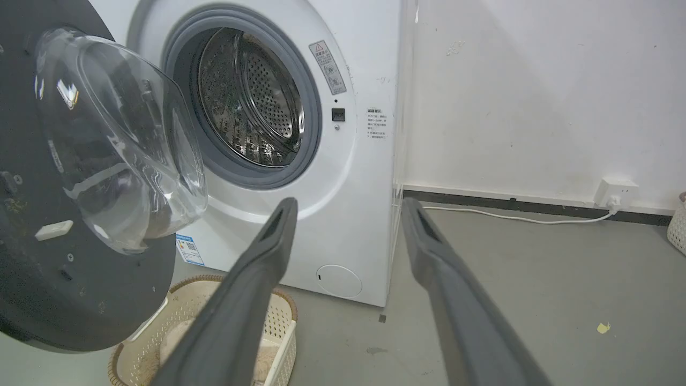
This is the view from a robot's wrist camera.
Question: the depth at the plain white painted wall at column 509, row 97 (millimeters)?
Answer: roughly 791 millimeters

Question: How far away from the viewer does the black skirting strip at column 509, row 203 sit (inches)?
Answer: roughly 37.2 inches

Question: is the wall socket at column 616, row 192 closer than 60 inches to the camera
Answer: yes

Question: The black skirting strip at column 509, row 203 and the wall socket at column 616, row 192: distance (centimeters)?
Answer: roughly 30.0 centimeters

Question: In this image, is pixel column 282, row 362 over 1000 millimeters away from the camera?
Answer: no

